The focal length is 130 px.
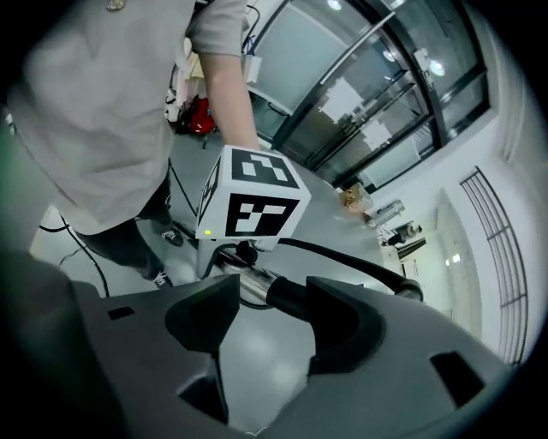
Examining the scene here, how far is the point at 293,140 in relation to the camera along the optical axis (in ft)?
6.574

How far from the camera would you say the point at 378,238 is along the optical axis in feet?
10.993

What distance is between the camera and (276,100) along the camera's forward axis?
150.8 centimetres

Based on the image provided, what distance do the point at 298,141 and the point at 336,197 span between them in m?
1.449

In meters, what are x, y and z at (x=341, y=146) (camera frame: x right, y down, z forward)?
(1.210, -1.168, 1.920)

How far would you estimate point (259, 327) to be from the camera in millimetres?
878

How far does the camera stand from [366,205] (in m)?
2.502

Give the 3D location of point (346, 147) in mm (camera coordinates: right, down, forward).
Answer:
(1340, -1190, 1960)

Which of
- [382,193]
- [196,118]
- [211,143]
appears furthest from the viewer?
[382,193]

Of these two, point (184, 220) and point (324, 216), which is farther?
point (324, 216)

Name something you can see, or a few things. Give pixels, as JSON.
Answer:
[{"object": "dark hose cuff", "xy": [287, 296]}]

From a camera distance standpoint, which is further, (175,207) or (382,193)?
(382,193)

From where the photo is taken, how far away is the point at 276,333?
91.3 cm

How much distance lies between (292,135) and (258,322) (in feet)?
8.106

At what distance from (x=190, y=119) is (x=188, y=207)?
1.036m

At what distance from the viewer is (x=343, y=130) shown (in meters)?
1.708

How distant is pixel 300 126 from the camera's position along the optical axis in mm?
1781

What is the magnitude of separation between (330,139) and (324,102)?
62.9 centimetres
